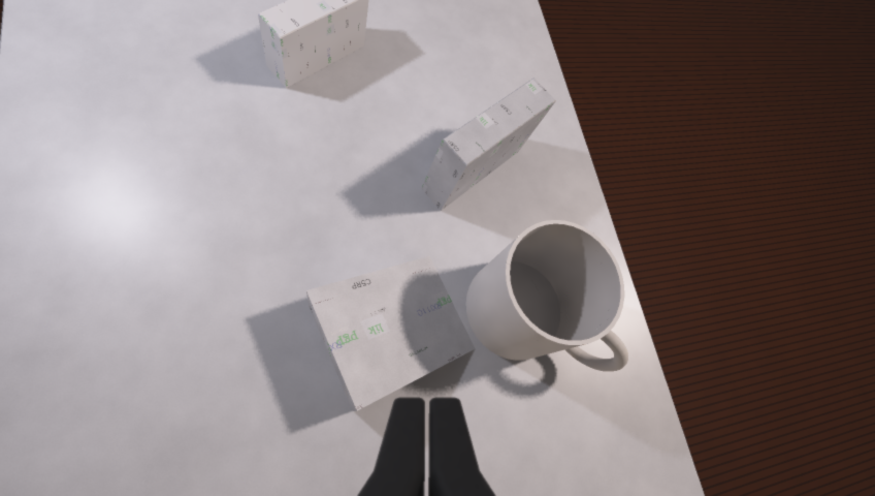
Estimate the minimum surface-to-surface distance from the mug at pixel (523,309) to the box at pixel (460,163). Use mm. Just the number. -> 66
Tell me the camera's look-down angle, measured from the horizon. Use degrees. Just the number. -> 67
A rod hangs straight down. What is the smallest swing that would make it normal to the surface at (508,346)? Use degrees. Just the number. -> 90
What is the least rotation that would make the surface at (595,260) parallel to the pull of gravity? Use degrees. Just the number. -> 0
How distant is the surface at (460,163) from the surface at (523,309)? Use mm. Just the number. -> 144
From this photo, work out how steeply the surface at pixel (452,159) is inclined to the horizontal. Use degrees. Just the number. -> 89
